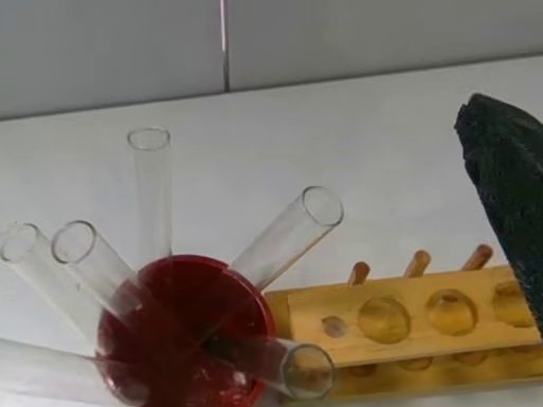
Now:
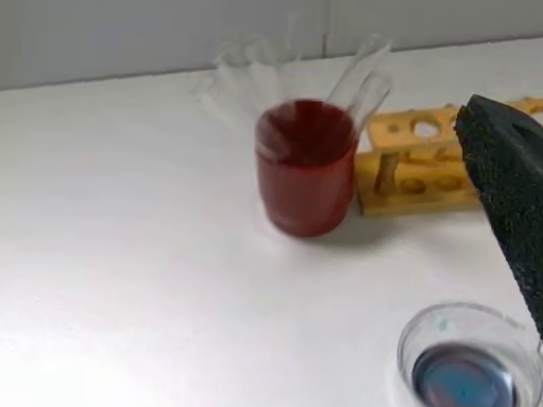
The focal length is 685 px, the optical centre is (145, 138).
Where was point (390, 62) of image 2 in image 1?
[320, 98]
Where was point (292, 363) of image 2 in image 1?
out of view
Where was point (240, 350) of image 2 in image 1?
out of view
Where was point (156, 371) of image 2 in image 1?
out of view
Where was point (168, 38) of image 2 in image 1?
out of view
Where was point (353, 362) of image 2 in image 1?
out of view
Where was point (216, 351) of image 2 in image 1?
out of view
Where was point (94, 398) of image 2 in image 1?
out of view
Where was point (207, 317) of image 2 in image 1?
out of view
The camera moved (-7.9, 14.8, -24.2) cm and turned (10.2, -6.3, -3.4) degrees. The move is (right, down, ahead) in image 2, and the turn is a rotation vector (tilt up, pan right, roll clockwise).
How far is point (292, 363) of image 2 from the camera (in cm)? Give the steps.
In image 1: out of view, so can't triangulate
Depth by eye ≈ 49.6 cm
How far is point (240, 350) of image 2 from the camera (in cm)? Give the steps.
In image 1: out of view, so can't triangulate
Depth by eye ≈ 51.0 cm
